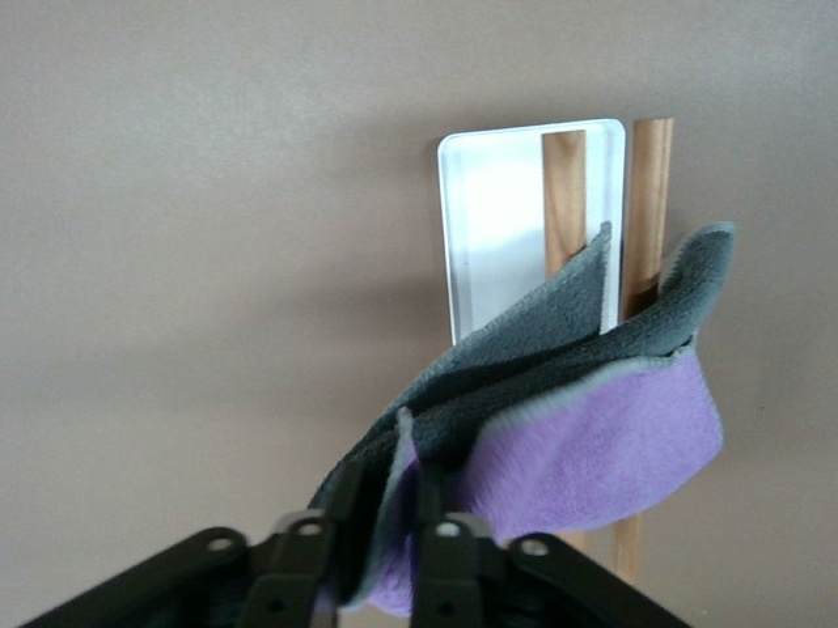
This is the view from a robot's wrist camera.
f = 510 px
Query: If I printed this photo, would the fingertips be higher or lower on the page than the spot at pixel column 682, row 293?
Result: Lower.
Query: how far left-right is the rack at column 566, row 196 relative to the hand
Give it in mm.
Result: Right: 60 mm.
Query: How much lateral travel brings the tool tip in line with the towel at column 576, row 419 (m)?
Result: Right: 0.060 m.
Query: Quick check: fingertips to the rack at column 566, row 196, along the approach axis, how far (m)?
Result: Around 0.022 m.
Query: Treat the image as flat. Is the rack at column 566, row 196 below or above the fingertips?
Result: Above.
